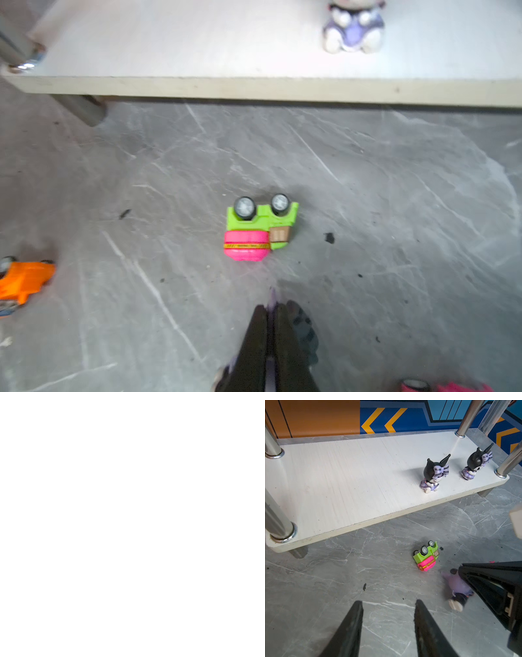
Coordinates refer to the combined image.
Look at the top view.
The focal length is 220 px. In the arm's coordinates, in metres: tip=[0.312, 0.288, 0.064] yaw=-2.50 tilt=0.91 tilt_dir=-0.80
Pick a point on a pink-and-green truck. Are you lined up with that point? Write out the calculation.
Pink-and-green truck: at (258, 227)
Going straight down, the gripper lands at: (280, 309)
Error right in the picture ≈ -0.011 m
Error up in the picture ≈ 0.044 m
Picture right, in the arm's axes = (cos(yaw), sin(yaw)) = (cos(-2.50), sin(-2.50)) = (-0.801, -0.598)
Picture up, in the arm's axes = (-sin(yaw), cos(yaw)) = (0.598, -0.801)
Move = error right * picture right + error up * picture up = -0.011 * (-0.801, -0.598) + 0.044 * (0.598, -0.801) = (0.035, -0.029) m
New position = tip + move = (0.312, 0.288) + (0.035, -0.029) = (0.347, 0.259) m
Length of the move = sqrt(0.035^2 + (-0.029)^2) = 0.045 m
Lined up (within 0.02 m)? 0.045 >= 0.02, so no
